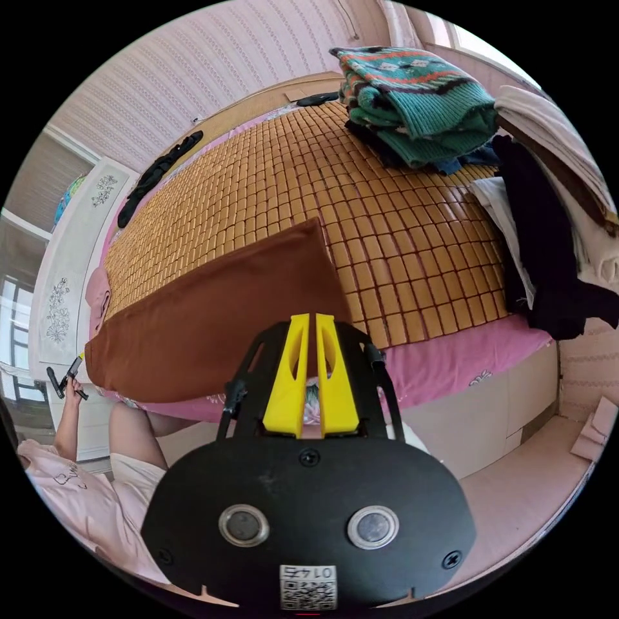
**Which is farther away in this picture, point x=249, y=241 or point x=258, y=280?**
Point x=249, y=241

**Which of point x=394, y=293 and point x=160, y=255 is at the greater distance from the camera?**
Point x=160, y=255

**the depth at point x=210, y=411?**
About 337 mm

**Along the optical axis, what's the offset from point x=397, y=220 to point x=165, y=333?**
About 87 mm

**what's the real distance point x=258, y=280 to point x=165, y=333**
About 287 mm

